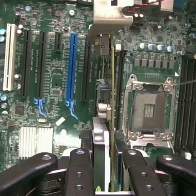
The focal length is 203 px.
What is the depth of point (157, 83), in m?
0.28
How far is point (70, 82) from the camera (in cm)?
26.9
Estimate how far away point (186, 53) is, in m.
0.30
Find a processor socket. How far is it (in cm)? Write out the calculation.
Pixel: (151, 109)
Edges: (146, 145), (150, 81)
Apparent size = √((150 - 146)² + (145 - 81)²) = 64 px
Real size ≈ 9.1 cm
Depth = focal length · real size / apparent size = 203 · 9.1 / 64 = 28.9 cm
